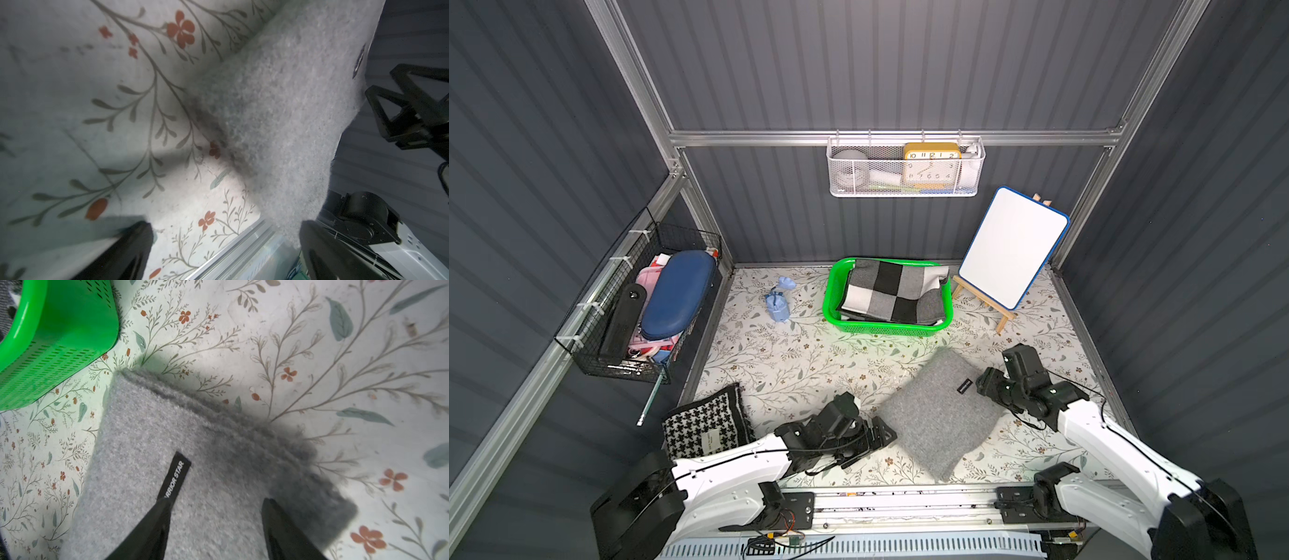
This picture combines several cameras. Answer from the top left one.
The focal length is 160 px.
required lateral move for the grey scarf near x=279, y=108 = Right
the grey scarf near x=279, y=108 range from camera = 8 centimetres
the grey scarf near x=279, y=108 vert. offset from the gripper axis, wrist cam = 6 centimetres up
